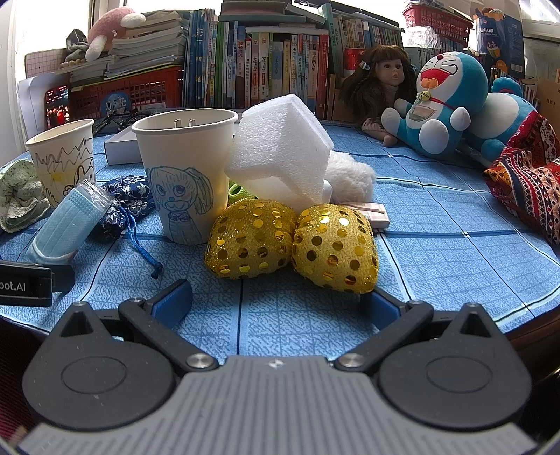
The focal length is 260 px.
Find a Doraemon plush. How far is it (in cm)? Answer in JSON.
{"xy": [452, 84], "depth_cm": 34.0}
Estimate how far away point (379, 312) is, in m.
0.11
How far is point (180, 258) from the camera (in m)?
0.18
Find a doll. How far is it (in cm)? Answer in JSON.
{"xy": [384, 78], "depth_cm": 48.3}
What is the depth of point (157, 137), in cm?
14.1
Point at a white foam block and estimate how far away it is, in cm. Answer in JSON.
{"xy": [280, 152], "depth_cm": 14.8}
